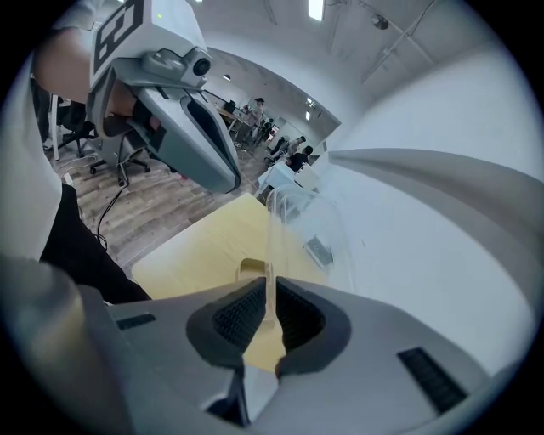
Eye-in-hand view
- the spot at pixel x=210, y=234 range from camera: 37.5 centimetres
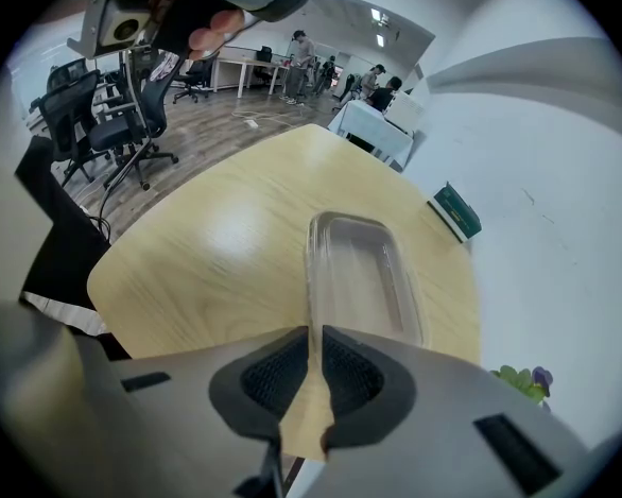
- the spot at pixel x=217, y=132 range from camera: 143.8 centimetres
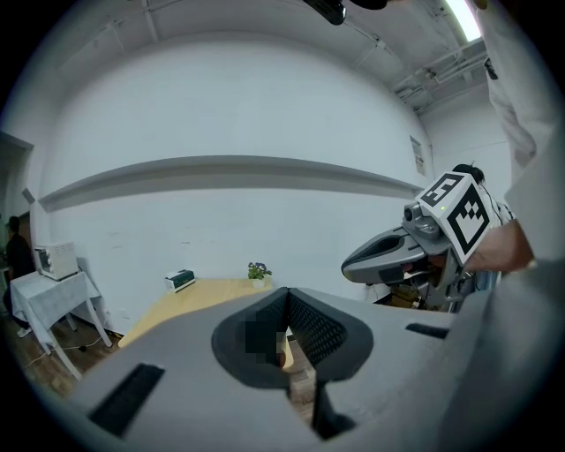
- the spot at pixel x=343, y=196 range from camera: 103.8 centimetres
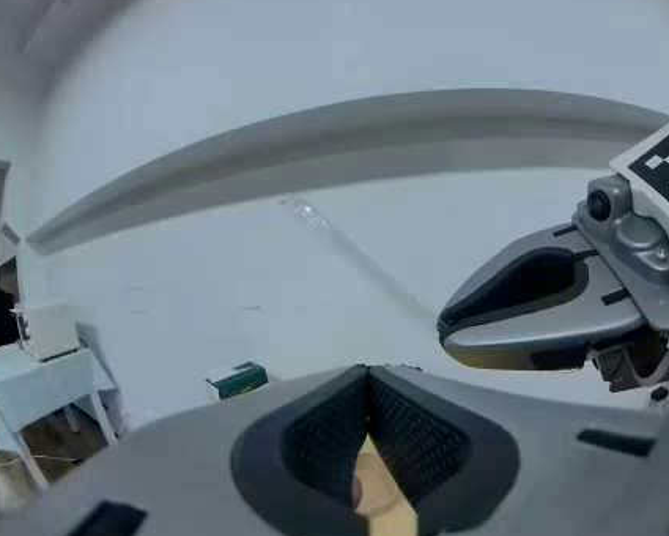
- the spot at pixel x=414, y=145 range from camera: 57.3 centimetres
